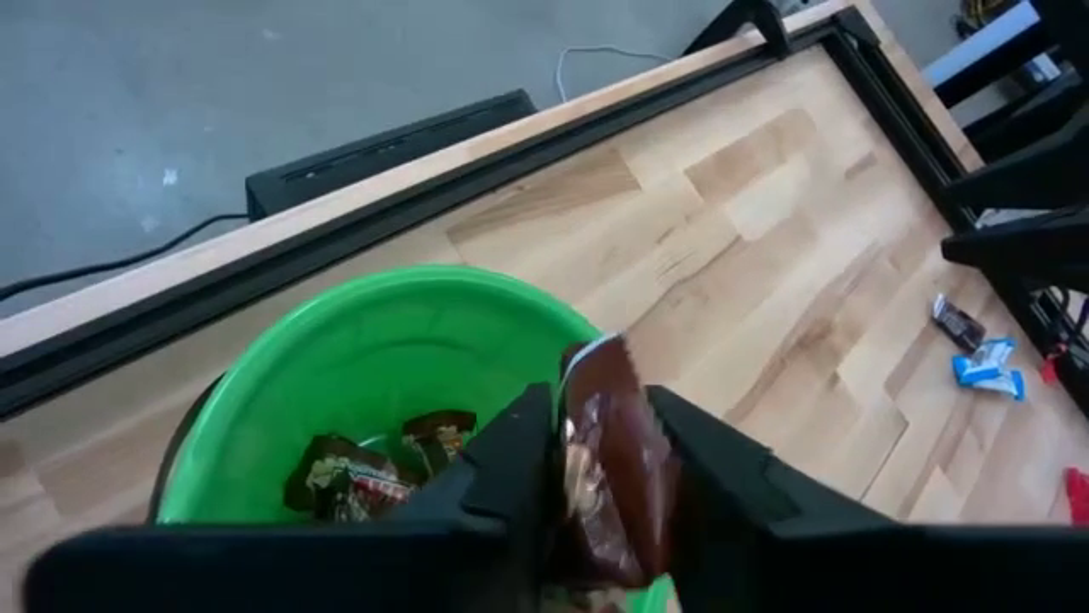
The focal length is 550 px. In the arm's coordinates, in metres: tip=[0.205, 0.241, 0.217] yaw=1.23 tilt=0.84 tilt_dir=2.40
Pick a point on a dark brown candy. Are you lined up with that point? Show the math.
Dark brown candy: pixel (608, 464)
Spot straight below the gripper: (405, 498)
Error right in the picture ~ -0.011 m (as if seen from straight overhead; perspective puts the point's pixel right of the landing spot)
Error up in the picture ~ -0.014 m (as if seen from straight overhead; perspective puts the point's pixel above the landing spot)
Picture right, in the arm's axes = (cos(yaw), sin(yaw)) = (cos(1.23), sin(1.23)) = (0.334, 0.942)
Picture up, in the arm's axes = (-sin(yaw), cos(yaw)) = (-0.942, 0.334)
Move = error right * picture right + error up * picture up = -0.011 * (0.334, 0.942) + (-0.014) * (-0.942, 0.334) = (0.010, -0.015) m
Goal = tip + move = (0.205, 0.241) + (0.010, -0.015) = (0.215, 0.226) m
Length of the move = sqrt(0.010**2 + (-0.015)**2) = 0.018 m
Lined up (within 0.02 m)? 0.018 < 0.02, so yes
